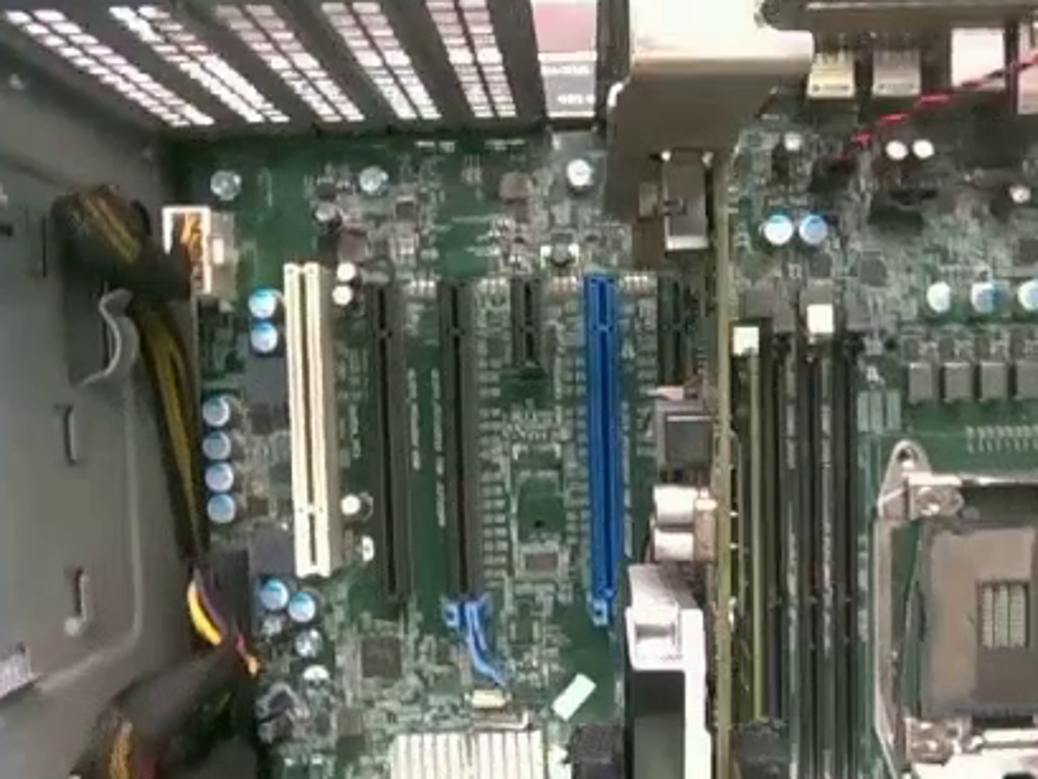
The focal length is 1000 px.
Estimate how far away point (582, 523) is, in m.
0.291
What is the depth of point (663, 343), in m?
0.282
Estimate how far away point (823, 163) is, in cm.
27.3
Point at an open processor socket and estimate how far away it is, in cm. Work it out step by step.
Location: (1003, 605)
Endpoints: (1003, 474), (1007, 778)
Apparent size = sqrt((1007 - 1003)^2 + (778 - 474)^2) = 304 px
True size: about 8.8 cm
Distance = focal length * true size / apparent size = 1000 * 8.8 / 304 = 28.9 cm
